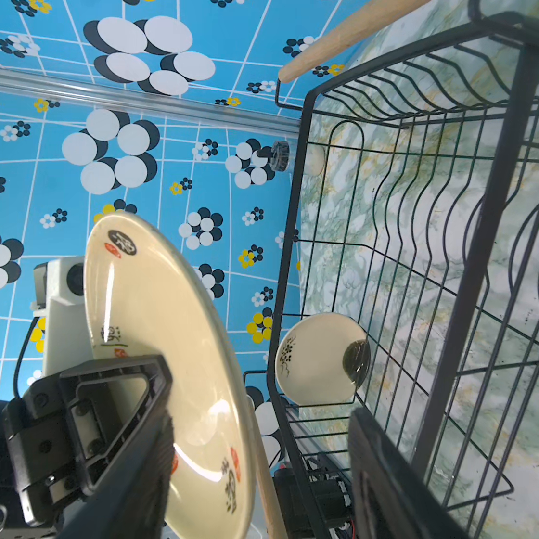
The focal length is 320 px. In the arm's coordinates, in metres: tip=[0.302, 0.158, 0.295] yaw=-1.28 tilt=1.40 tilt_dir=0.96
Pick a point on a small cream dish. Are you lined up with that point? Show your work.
Small cream dish: at (316, 359)
Where the gripper would land if lowered straight down: right of the image
Gap right in the image ≈ -0.388 m
Gap up in the image ≈ 0.054 m
Image right, in the arm's axes = (cos(yaw), sin(yaw)) = (cos(-1.28), sin(-1.28)) = (0.287, -0.958)
Image up, in the arm's axes = (-sin(yaw), cos(yaw)) = (0.958, 0.287)
Move = gap right × image right + gap up × image up = -0.388 × (0.287, -0.958) + 0.054 × (0.958, 0.287) = (-0.060, 0.387) m
Goal = tip + move = (0.302, 0.158) + (-0.060, 0.387) = (0.242, 0.545) m
Length of the move = √((-0.060)² + 0.387²) = 0.392 m
Lined up (within 0.02 m)? 0.392 ≥ 0.02, so no
